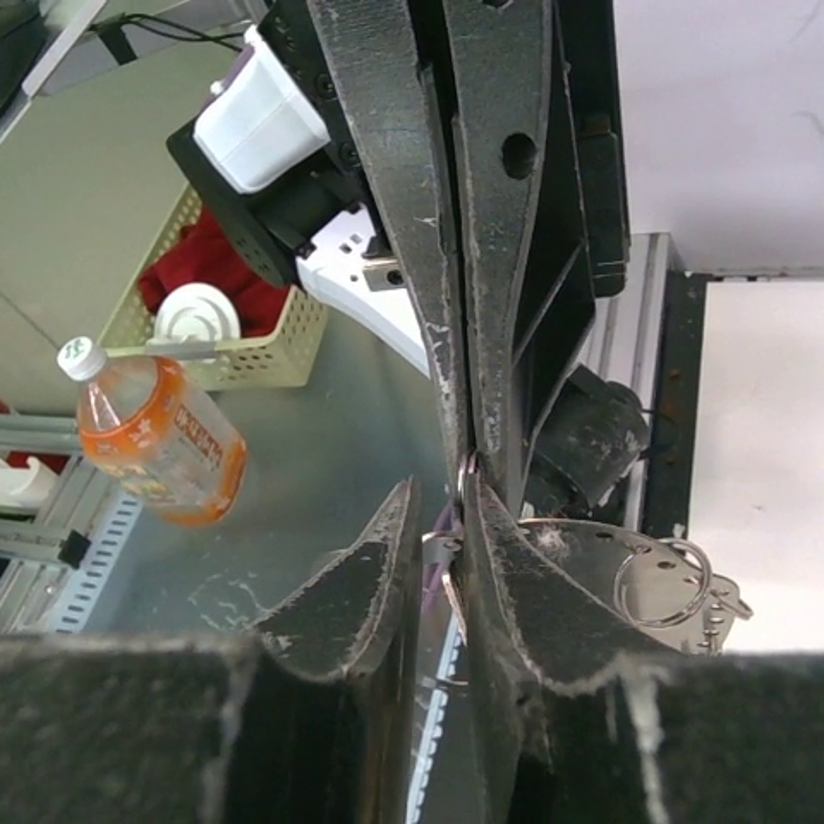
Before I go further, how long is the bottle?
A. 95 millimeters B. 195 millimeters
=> B
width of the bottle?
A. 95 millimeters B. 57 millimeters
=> A
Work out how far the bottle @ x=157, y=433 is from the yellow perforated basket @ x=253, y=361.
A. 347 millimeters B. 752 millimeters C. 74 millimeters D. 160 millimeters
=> D
